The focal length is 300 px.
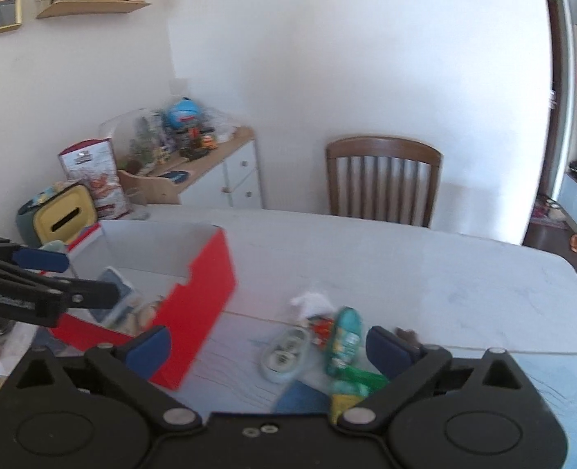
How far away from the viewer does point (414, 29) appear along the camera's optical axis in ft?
2.843

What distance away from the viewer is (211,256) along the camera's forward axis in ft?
1.294

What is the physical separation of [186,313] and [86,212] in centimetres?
52.6

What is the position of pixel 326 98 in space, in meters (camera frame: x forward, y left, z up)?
(1.114, -0.154, 0.535)

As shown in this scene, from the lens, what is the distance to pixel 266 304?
1.440 ft

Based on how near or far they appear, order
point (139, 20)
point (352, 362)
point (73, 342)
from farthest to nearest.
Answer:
point (139, 20), point (73, 342), point (352, 362)

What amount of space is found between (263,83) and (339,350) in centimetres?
112.5

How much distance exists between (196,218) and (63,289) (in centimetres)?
56.7

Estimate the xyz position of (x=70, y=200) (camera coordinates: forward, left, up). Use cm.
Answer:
(60.0, 52.4, 9.3)

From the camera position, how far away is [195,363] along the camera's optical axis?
35.3 cm

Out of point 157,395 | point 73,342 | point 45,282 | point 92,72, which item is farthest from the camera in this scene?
point 92,72

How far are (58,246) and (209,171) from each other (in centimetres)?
53.8

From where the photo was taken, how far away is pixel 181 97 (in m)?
1.214

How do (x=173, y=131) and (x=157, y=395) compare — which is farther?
(x=173, y=131)

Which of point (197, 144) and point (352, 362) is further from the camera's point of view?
point (197, 144)

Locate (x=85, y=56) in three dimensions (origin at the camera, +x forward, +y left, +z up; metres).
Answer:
(0.711, 0.651, 0.611)

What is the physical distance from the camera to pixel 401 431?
0.157ft

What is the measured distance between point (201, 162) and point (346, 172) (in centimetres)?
55.4

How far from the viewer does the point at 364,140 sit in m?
1.087

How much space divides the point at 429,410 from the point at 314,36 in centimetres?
123.0

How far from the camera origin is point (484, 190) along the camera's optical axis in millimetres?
1104

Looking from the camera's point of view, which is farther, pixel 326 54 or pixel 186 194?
pixel 326 54

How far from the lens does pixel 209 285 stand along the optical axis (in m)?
0.391
